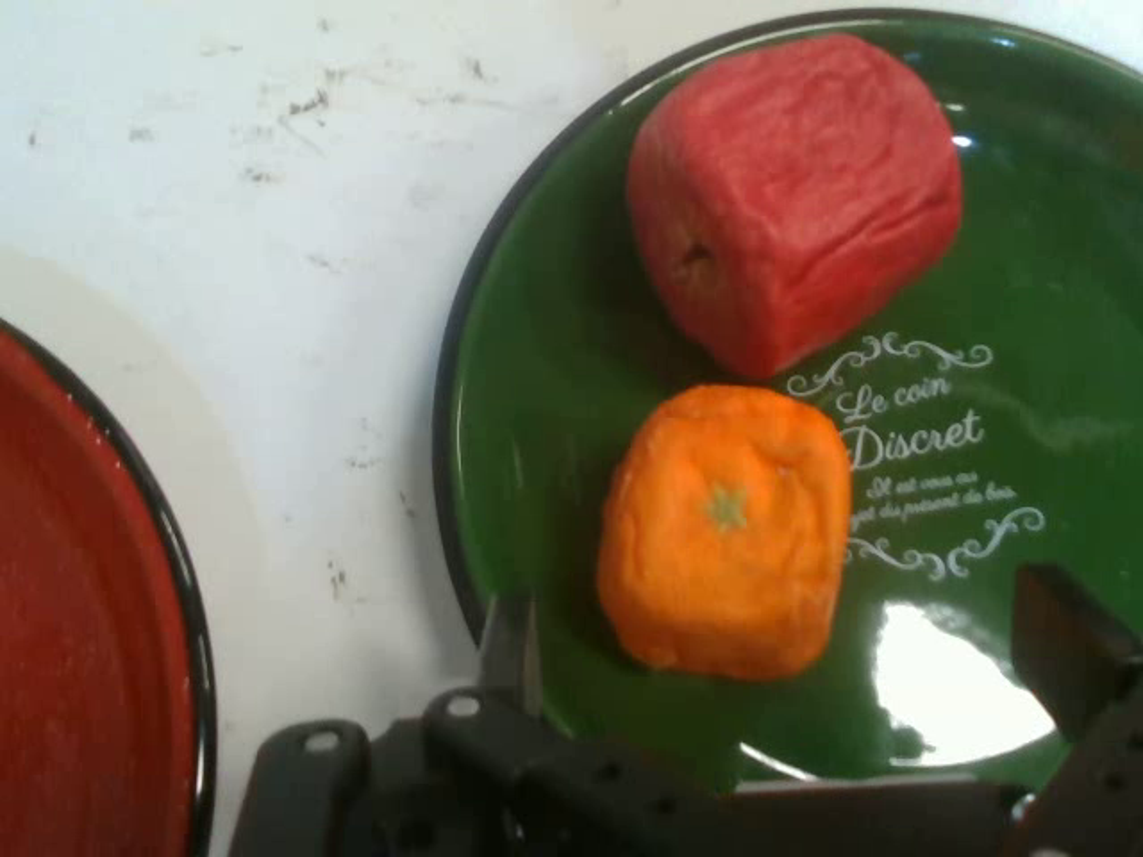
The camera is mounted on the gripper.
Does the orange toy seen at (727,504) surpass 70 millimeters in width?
No.
